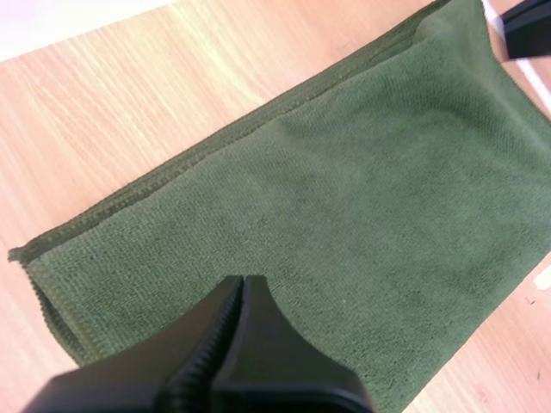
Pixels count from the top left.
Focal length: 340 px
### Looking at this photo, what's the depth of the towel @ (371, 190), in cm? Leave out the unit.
22.0

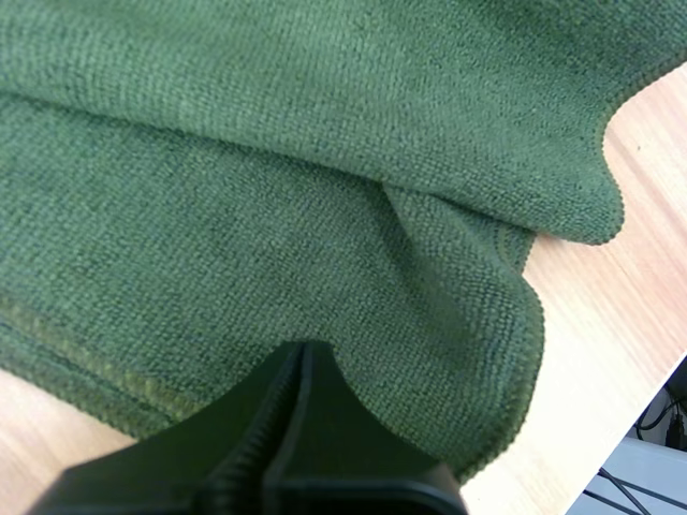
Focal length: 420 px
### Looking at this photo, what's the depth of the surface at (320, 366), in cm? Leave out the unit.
9.9

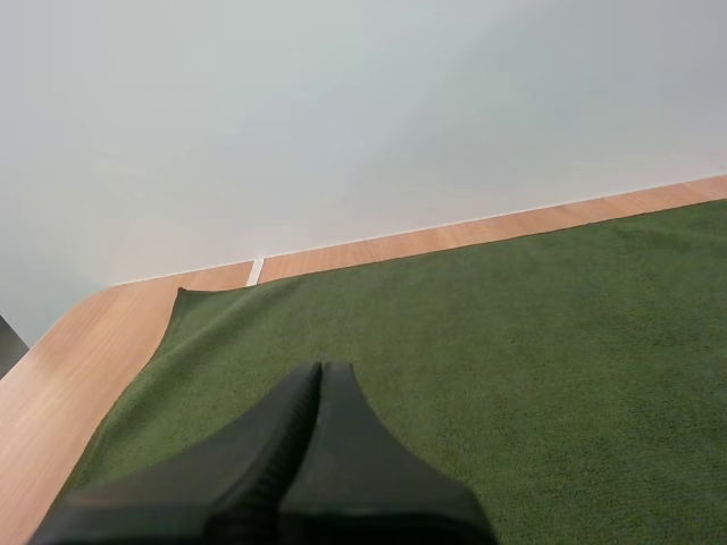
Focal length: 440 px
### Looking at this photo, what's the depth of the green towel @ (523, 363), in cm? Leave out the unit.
29.2

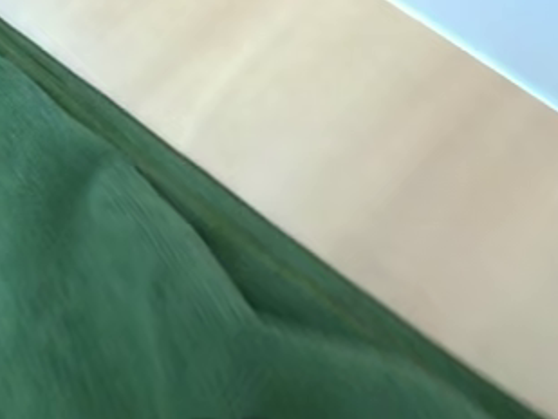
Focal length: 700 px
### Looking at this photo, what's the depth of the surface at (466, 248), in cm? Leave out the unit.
20.4

